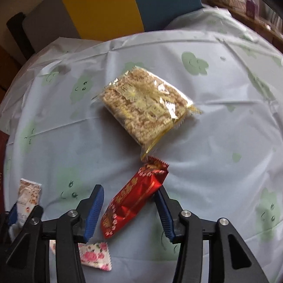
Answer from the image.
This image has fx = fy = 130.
Depth to the rice-cake pack at pixel 144,111, please. Roughly is fine.
13 cm

Depth to the red snack bar at pixel 134,200, please. Roughly is fine.
10 cm

Depth to the spot at 82,248, please. Roughly is fine.
9 cm

Depth to the spot at 198,112, please. Roughly is fine.
14 cm

Depth to the spot at 152,77, please. Roughly is fine.
15 cm

Depth to the spot at 43,144, please. Roughly is fine.
17 cm

If I'm looking through this camera, how far away is the spot at 108,243? Roughly is fine.
10 cm

What's the camera's distance to the spot at 56,238? Roughly is fine.
4 cm

